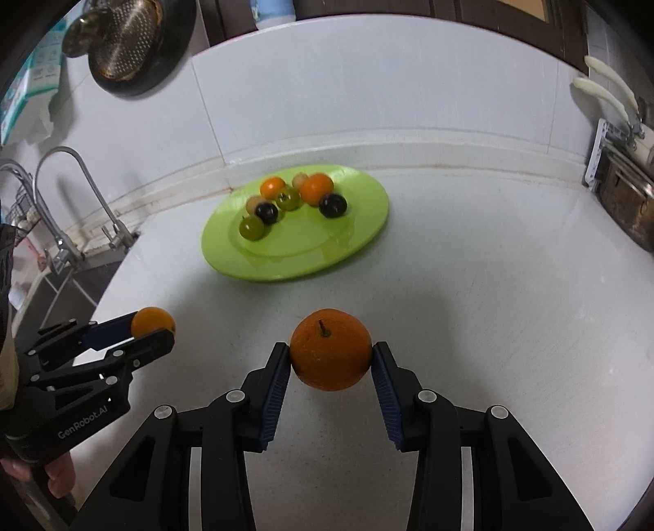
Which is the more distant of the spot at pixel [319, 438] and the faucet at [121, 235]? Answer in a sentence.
Out of the spot at pixel [319, 438] and the faucet at [121, 235], the one further from the camera is the faucet at [121, 235].
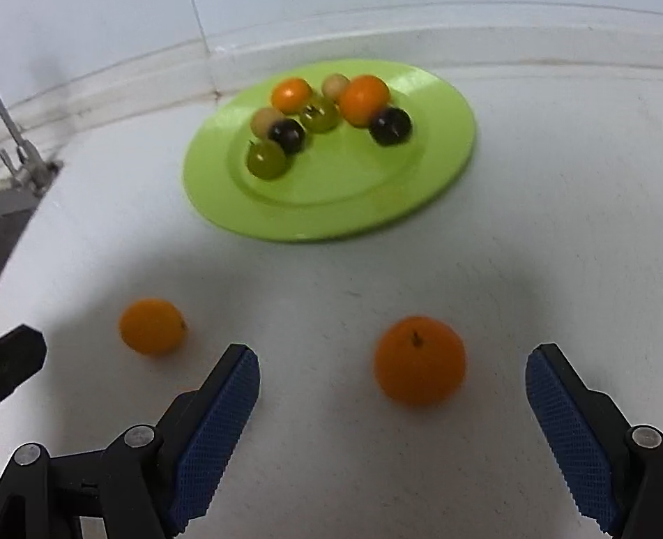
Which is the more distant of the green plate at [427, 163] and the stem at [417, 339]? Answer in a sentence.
Out of the green plate at [427, 163] and the stem at [417, 339], the one further from the camera is the green plate.
